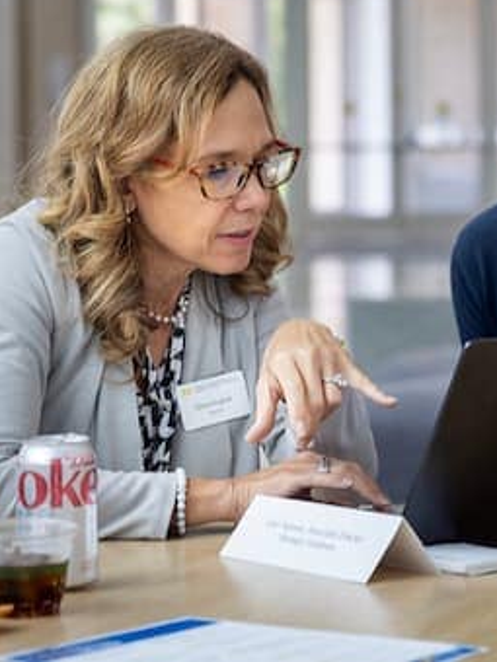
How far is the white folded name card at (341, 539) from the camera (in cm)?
218.0
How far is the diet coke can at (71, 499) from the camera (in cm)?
208.0
